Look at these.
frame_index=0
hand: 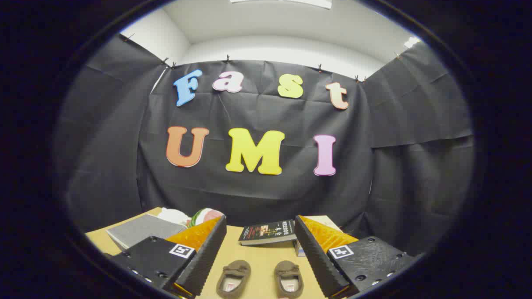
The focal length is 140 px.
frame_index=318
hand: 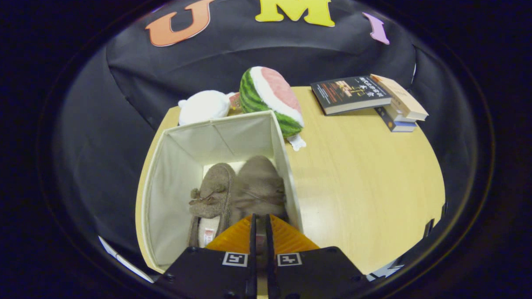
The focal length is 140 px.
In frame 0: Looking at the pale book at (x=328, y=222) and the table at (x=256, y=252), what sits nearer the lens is the table.
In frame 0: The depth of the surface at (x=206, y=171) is 844 mm.
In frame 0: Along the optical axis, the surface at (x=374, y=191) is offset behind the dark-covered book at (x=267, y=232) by 216 mm.
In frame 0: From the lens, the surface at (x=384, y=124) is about 722 mm away.
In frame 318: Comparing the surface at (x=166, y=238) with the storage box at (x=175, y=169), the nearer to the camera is the surface at (x=166, y=238).
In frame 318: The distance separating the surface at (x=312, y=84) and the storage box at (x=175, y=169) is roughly 538 mm.
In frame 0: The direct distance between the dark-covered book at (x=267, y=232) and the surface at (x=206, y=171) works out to 566 mm.
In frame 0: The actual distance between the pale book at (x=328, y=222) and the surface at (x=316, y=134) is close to 623 mm.
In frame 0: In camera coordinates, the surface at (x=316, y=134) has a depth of 898 mm.
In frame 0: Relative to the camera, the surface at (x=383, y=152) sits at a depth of 736 mm.
